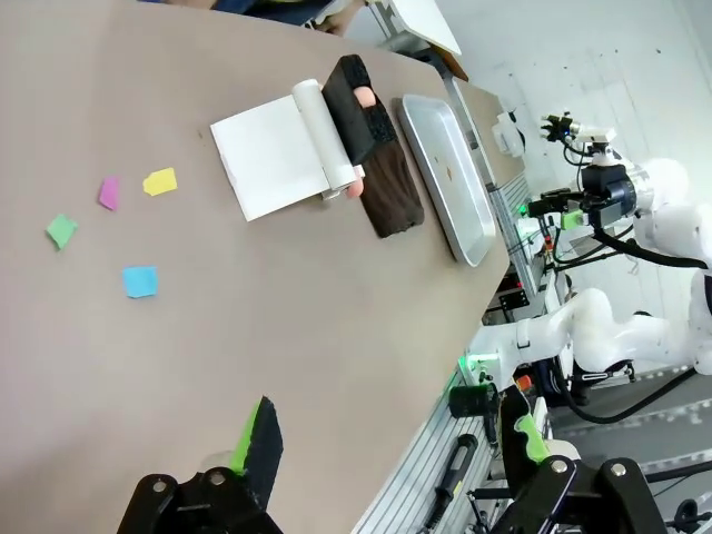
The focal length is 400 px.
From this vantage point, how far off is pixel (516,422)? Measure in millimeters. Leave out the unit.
109
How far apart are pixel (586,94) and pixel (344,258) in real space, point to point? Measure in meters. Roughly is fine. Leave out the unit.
3.52
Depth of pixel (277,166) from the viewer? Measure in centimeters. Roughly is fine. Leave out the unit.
37
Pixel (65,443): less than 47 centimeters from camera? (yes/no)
yes
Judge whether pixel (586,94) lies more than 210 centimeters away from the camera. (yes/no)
yes
